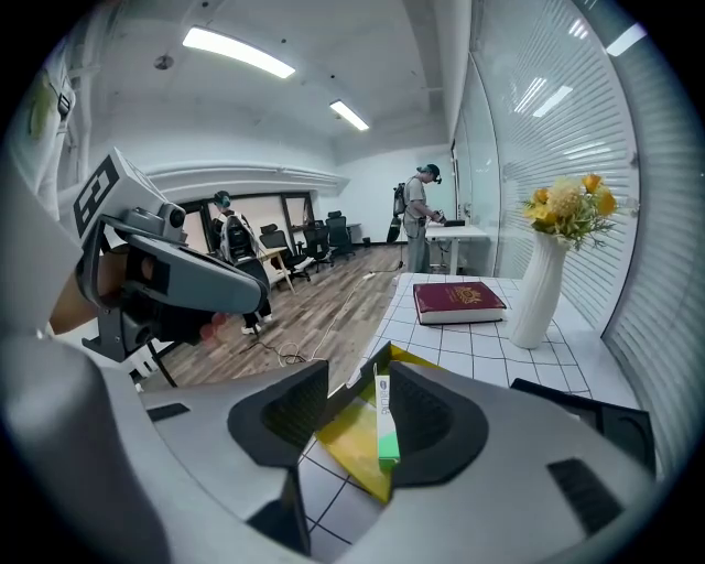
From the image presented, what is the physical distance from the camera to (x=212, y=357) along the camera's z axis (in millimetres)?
1389

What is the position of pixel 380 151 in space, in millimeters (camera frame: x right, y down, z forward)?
(674, -3366, 3632)

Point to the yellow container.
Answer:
[350,437]

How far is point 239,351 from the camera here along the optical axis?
4.799ft

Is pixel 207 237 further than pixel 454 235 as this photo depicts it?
Yes

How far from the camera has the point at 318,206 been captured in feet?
13.598

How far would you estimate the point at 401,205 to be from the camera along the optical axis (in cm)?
193.9

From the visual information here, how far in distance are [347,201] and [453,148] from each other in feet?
9.908

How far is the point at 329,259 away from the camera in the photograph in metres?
3.935

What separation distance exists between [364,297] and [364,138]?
428.8 centimetres

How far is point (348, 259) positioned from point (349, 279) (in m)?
1.315

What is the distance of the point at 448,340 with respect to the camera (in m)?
0.327

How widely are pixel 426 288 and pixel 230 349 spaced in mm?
2008

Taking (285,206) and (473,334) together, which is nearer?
(473,334)

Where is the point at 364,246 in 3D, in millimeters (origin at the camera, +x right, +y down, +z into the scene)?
(288, -1066, 4889)

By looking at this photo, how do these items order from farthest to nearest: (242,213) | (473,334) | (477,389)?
1. (242,213)
2. (473,334)
3. (477,389)

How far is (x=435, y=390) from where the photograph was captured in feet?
0.217

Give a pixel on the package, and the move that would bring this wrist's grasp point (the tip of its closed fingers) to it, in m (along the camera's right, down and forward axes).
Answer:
(383, 424), offset (0.038, 0.098, 0.036)

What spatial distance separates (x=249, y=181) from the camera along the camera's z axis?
2299 millimetres
